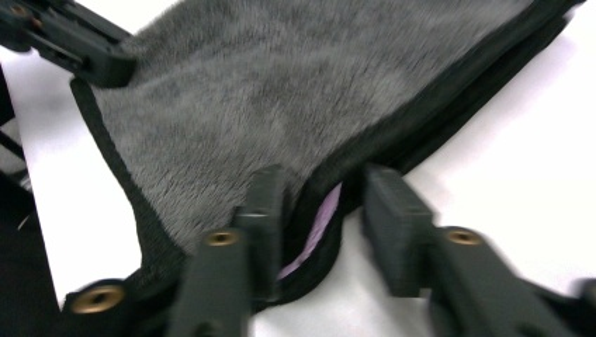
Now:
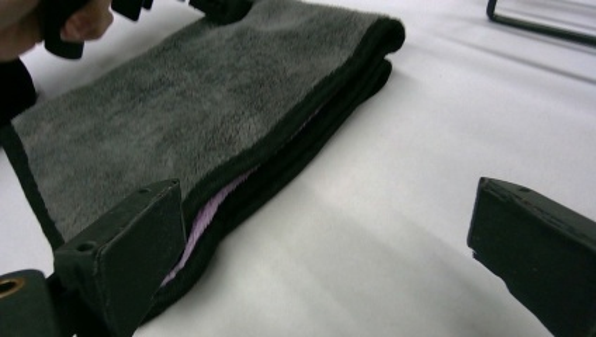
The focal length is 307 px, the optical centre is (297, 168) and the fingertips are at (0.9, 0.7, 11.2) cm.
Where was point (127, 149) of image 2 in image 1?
[212, 104]
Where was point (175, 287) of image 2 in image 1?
[293, 281]
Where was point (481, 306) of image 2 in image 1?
out of view
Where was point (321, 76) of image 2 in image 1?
[489, 25]
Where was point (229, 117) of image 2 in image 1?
[361, 69]
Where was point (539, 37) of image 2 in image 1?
out of view
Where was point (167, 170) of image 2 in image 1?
[276, 135]
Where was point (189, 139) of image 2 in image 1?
[306, 96]
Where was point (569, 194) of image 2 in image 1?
out of view
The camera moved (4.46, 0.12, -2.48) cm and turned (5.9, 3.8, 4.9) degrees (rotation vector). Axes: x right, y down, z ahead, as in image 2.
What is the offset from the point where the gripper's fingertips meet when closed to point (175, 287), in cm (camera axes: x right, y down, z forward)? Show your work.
In image 1: (293, 281)
Lens distortion: small
Without the rotation = (293, 281) rotated by (-5.9, -3.8, -4.9) degrees = (283, 320)
Disparity in x = 283 - 175 = 108 px
Pixels from centre = 283 - 297 = -14 px
Depth = (focal length · move right - pixels from centre · move ahead) / disparity = (307 · 4.46 - (-14) · (-2.48)) / 108 = (1369.22 - 34.72) / 108 = 1334.5 / 108 = 12.4 cm
Right of the camera = (x - centre x) · depth / focal length = (175 - 297) · 12.4 / 307 = -4.9 cm
Down from the camera = (y - centre y) · depth / focal length = (287 - 168) · 12.4 / 307 = 4.8 cm
From the fingertips = (right, down, depth) - fingertips = (-4.9, 4.8, 12.4) - (0.9, 0.7, 11.2) = (-5.8, 4.1, 1.2) cm
Between the fingers? no
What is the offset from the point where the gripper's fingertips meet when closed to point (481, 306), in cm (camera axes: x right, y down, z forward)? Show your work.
In image 1: out of view, so can't triangulate
Depth by eye ≈ 10.7 cm
Right of the camera = (x - centre x) · depth / focal length = (481 - 297) · 10.7 / 307 = 6.4 cm
Down from the camera = (y - centre y) · depth / focal length = (306 - 168) · 10.7 / 307 = 4.8 cm
From the fingertips = (right, down, depth) - fingertips = (6.4, 4.8, 10.7) - (0.9, 0.7, 11.2) = (5.5, 4.1, -0.5) cm
Between the fingers? no
